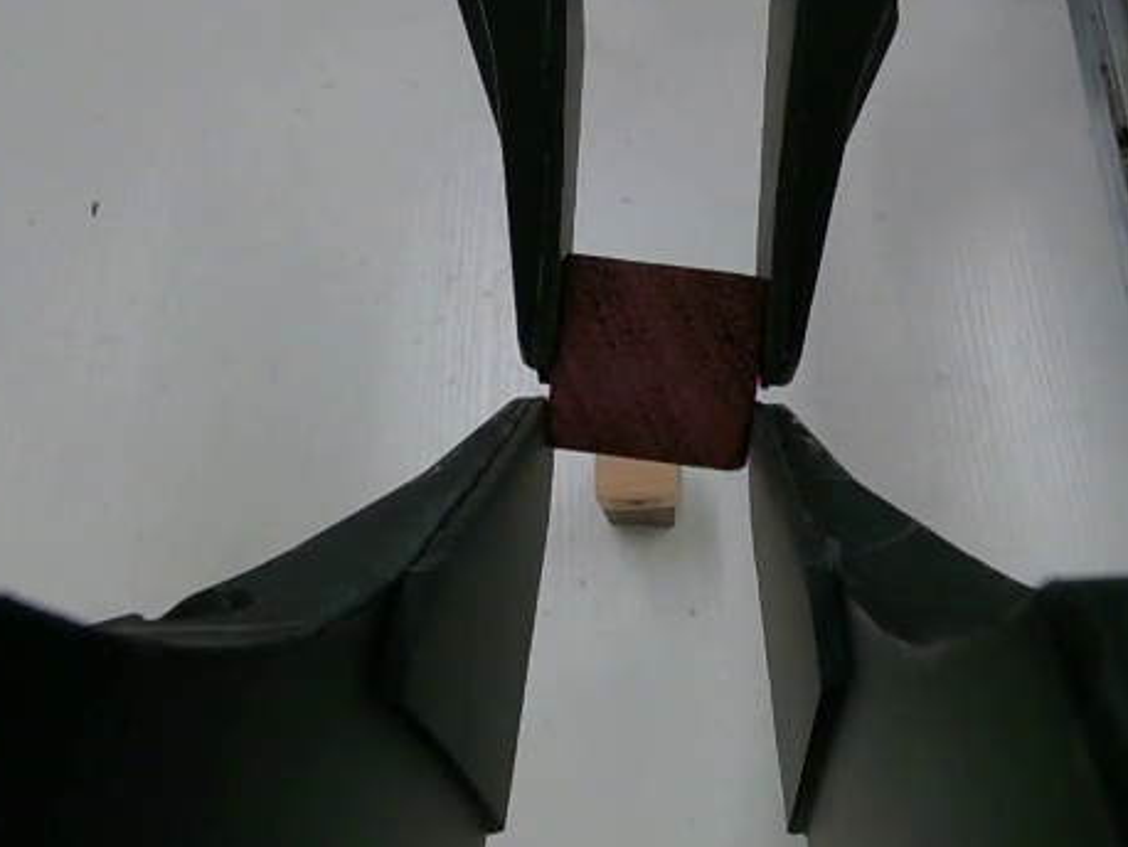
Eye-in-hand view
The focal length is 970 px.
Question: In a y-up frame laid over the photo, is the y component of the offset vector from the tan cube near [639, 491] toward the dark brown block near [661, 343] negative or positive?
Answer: positive

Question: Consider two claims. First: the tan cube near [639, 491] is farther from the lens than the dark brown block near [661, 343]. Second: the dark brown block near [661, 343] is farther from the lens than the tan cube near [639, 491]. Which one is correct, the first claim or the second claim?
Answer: the first claim

